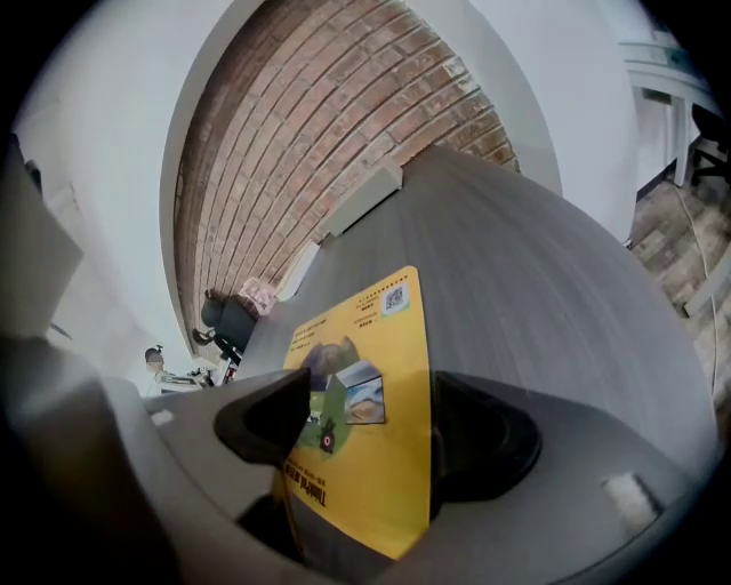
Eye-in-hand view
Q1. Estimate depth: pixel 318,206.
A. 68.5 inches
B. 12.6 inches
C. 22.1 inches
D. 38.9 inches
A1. C

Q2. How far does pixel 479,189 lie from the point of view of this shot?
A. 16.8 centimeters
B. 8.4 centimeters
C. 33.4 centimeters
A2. A

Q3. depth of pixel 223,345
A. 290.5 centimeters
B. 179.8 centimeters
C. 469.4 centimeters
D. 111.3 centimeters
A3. D

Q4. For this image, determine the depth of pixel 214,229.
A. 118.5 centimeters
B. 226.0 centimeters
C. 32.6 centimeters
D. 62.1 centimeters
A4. D

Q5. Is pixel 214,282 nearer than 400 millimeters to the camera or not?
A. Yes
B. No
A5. B

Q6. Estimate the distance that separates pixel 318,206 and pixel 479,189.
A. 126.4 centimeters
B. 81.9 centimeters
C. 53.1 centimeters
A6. C

